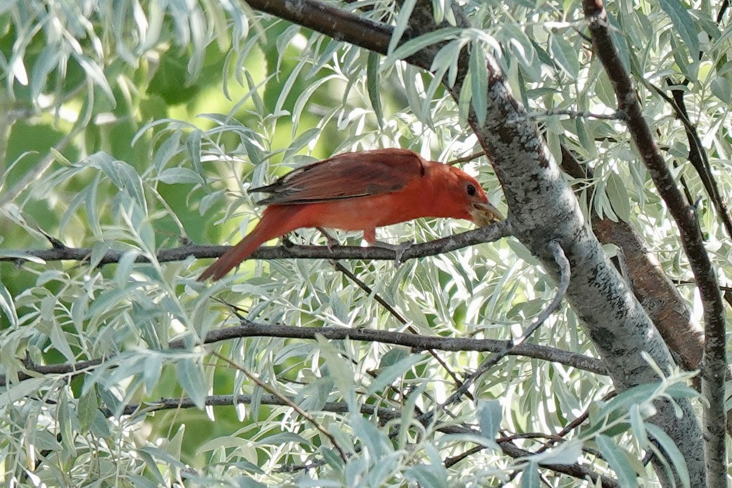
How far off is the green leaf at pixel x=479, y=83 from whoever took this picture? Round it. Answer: 72 centimetres
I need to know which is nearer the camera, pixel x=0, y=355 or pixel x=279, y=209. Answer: pixel x=0, y=355
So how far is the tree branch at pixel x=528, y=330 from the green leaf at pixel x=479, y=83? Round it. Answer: 15 centimetres
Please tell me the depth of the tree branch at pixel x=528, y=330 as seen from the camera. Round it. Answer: 77 centimetres
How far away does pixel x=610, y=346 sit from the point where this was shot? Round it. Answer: 89 centimetres
